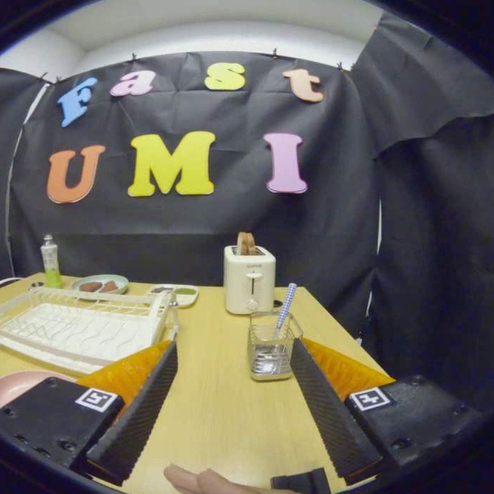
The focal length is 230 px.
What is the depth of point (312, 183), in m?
0.861
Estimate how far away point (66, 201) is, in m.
0.785
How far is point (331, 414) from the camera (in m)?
0.064
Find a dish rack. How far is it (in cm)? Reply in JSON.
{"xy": [76, 329], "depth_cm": 37.7}
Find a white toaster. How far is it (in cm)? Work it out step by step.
Position in the image: (249, 271)
Edges: (223, 279), (274, 280)
Size in the image = √((274 − 223)² + (280 − 279)²) = 51 px
True size ≈ 12.5 cm
Distance = focal length × true size / size in the image = 230 × 12.5 / 51 = 56.4 cm
